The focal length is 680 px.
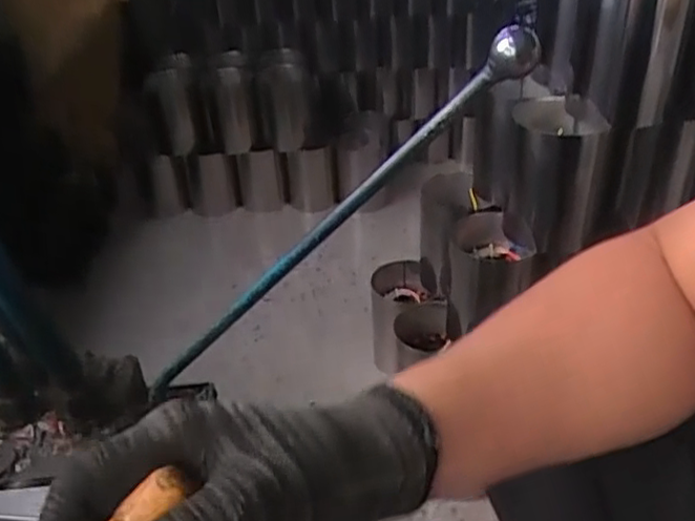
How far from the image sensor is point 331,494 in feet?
0.886

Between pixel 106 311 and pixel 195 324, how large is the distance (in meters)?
0.201

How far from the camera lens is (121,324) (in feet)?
4.585

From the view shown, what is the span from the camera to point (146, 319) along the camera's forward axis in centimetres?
140.5

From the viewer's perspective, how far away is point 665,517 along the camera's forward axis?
1.521ft

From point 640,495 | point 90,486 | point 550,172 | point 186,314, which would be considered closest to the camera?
point 90,486

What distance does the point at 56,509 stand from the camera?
0.256m

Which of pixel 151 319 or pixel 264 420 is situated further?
pixel 151 319

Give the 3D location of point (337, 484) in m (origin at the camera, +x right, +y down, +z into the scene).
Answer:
(-0.004, 0.090, 0.273)

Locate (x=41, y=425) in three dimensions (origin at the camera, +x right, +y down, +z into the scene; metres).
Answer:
(-0.264, 0.143, 0.589)

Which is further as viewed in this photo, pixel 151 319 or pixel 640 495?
pixel 151 319

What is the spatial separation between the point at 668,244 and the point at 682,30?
466 mm

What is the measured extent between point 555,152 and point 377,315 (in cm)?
40.4

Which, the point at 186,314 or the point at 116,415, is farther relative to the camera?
the point at 186,314

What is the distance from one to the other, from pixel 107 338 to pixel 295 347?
0.417 m

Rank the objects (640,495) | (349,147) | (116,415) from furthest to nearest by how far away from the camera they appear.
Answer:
(349,147) > (116,415) > (640,495)

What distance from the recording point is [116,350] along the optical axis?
1391 millimetres

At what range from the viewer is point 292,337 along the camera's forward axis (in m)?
1.279

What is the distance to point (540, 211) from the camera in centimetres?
86.7

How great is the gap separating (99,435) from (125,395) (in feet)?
0.141

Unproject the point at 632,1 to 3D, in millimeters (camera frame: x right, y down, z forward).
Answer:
(307, -278, 735)

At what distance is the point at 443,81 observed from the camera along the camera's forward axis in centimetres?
176.0

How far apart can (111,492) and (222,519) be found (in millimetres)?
52
